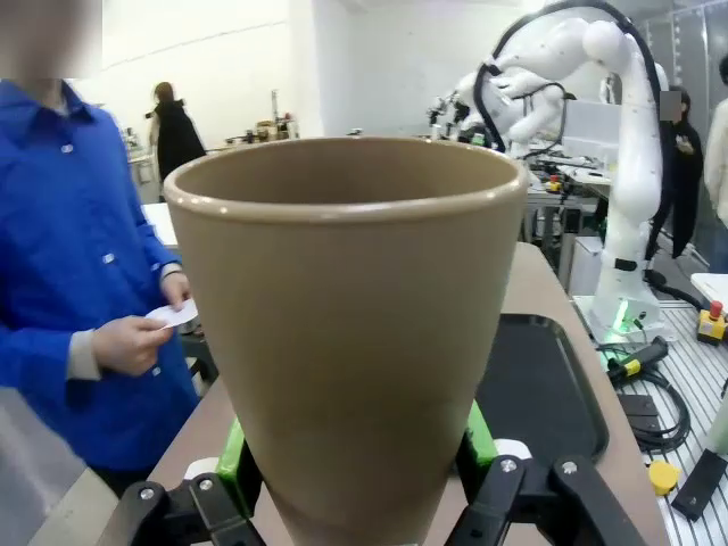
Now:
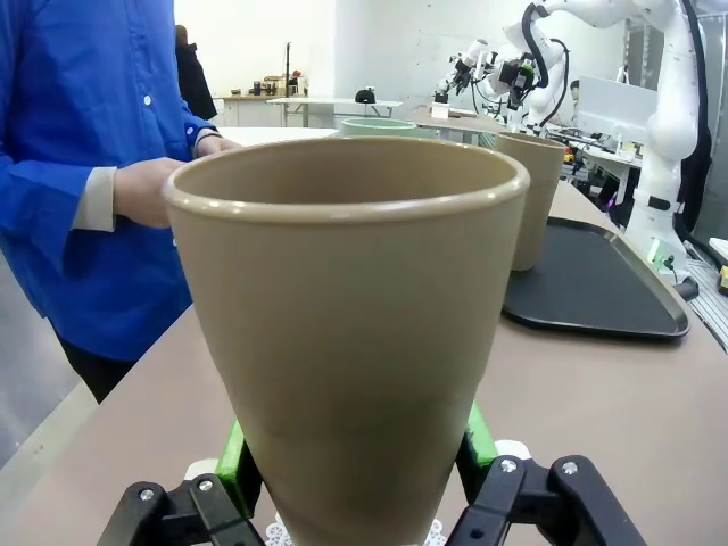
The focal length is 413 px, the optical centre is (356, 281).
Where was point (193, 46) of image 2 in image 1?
[181, 102]
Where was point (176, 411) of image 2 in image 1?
out of view
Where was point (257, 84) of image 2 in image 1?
[250, 132]
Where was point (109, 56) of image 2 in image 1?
[66, 229]
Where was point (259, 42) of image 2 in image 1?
[248, 90]
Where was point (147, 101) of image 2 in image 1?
[109, 259]
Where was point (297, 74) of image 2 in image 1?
[288, 118]
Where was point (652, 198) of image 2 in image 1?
[618, 260]
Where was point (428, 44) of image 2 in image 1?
[414, 74]
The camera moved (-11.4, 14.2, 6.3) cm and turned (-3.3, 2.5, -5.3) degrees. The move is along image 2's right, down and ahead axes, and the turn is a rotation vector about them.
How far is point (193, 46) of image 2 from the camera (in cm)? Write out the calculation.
In image 1: (181, 102)
Lens distortion: too large to triangulate
Depth by eye ~ 352.3 cm
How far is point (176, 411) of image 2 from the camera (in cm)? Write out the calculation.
In image 1: out of view, so can't triangulate
Depth by eye ~ 26.3 cm
